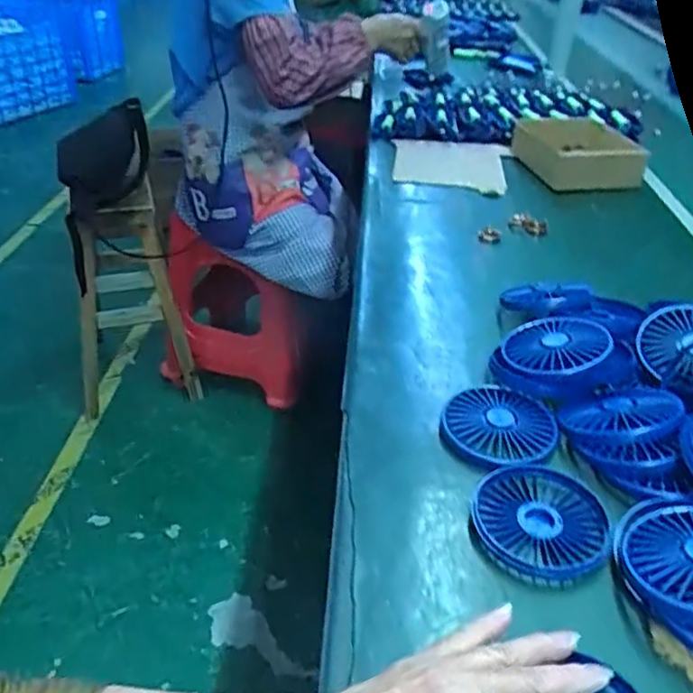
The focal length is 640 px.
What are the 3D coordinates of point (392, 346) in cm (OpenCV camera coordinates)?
(4.3, 0.0, 60.3)

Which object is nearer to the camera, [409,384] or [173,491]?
[409,384]

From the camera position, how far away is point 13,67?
2466 millimetres

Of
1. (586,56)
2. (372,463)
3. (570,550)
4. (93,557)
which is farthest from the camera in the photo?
(586,56)

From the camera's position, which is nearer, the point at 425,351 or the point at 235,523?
the point at 425,351

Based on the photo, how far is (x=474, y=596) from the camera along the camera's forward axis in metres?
0.397

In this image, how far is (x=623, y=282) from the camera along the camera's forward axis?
0.733m

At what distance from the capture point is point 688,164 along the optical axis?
1.092 m

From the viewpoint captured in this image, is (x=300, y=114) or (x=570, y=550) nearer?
(x=570, y=550)

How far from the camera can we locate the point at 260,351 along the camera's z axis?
1488 mm

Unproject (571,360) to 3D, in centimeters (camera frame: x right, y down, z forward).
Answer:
(18.2, 1.1, 51.9)

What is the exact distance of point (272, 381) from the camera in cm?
150.6

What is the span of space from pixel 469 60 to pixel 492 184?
854 millimetres

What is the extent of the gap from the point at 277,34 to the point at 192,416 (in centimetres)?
83.9

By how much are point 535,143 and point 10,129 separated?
2241mm

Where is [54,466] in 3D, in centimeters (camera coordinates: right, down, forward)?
(-61.0, 25.2, 134.1)

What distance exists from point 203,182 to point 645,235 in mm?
893

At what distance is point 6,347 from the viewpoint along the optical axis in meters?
1.626

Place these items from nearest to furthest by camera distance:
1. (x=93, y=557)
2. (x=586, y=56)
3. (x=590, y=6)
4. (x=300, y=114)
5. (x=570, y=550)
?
(x=570, y=550) → (x=93, y=557) → (x=300, y=114) → (x=586, y=56) → (x=590, y=6)

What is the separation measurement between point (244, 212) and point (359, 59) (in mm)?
377

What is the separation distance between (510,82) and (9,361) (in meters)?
1.335

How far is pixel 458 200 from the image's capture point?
2.907 ft

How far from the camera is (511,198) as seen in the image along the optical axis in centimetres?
89.8
